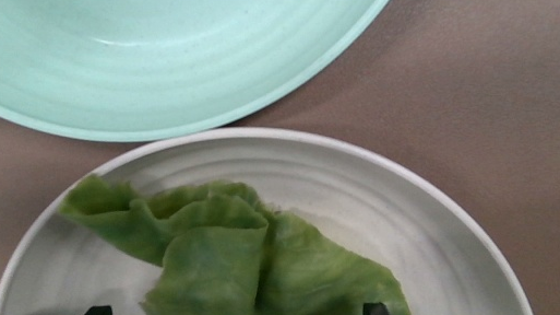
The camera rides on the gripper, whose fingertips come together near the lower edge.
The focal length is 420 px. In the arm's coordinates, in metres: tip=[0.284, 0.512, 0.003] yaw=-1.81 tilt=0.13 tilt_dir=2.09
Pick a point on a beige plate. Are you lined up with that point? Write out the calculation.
Beige plate: at (462, 253)
Spot straight below the gripper: (240, 310)
Gap right in the image ≈ 0.077 m
Gap up in the image ≈ 0.030 m
Image right, in the arm's axes = (cos(yaw), sin(yaw)) = (cos(-1.81), sin(-1.81)) = (-0.237, -0.972)
Image up, in the arm's axes = (-sin(yaw), cos(yaw)) = (0.972, -0.237)
Move = gap right × image right + gap up × image up = 0.077 × (-0.237, -0.972) + 0.030 × (0.972, -0.237) = (0.011, -0.082) m
Goal = tip + move = (0.284, 0.512) + (0.011, -0.082) = (0.295, 0.430) m
Distance to move = √(0.011² + (-0.082)²) = 0.083 m
Lined up (within 0.02 m)? 0.083 ≥ 0.02, so no
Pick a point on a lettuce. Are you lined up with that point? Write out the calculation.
Lettuce: at (243, 295)
Spot straight below the gripper: (240, 310)
Gap right in the image ≈ 0.005 m
Gap up in the image ≈ 0.017 m
Image right, in the arm's axes = (cos(yaw), sin(yaw)) = (cos(-1.81), sin(-1.81)) = (-0.237, -0.972)
Image up, in the arm's axes = (-sin(yaw), cos(yaw)) = (0.972, -0.237)
Move = gap right × image right + gap up × image up = 0.005 × (-0.237, -0.972) + 0.017 × (0.972, -0.237) = (0.015, -0.009) m
Goal = tip + move = (0.284, 0.512) + (0.015, -0.009) = (0.299, 0.503) m
Distance to move = √(0.015² + (-0.009)²) = 0.017 m
Lined up (within 0.02 m)? 0.017 < 0.02, so yes
